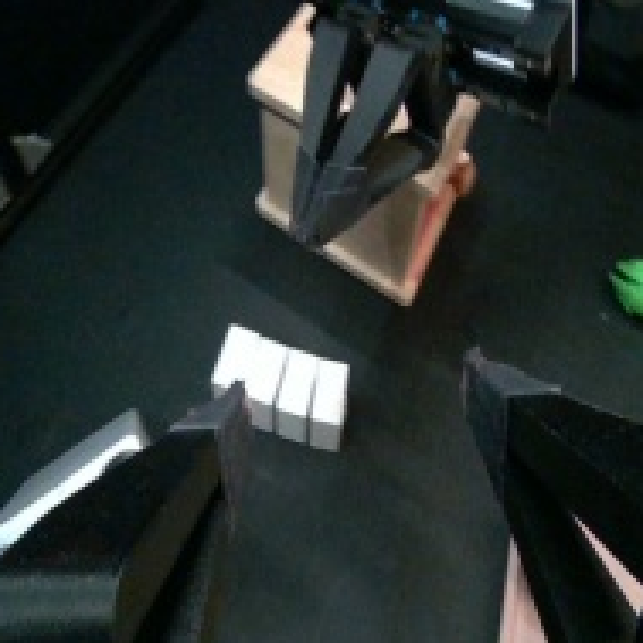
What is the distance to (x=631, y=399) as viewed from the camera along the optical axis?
40.7 cm

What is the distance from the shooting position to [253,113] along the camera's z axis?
0.516m

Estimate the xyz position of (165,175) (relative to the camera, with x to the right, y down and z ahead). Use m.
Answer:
(-0.139, -0.098, 0.481)

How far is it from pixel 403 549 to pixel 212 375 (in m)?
0.167

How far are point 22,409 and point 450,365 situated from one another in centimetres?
31.6

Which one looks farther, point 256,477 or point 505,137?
point 505,137

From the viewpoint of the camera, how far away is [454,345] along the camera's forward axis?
1.382ft

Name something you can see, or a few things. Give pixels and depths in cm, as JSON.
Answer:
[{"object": "holder", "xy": [280, 389], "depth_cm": 36.7}]

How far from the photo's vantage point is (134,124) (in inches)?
19.85

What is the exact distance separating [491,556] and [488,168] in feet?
0.897

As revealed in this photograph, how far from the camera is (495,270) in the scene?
0.452 m

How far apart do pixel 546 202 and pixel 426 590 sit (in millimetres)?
292

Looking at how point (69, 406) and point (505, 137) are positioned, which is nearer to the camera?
point (69, 406)

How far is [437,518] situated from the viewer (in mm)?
366

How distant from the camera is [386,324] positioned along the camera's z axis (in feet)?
1.400

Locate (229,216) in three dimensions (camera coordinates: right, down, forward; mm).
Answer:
(-79, -68, 465)

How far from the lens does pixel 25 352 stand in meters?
0.408
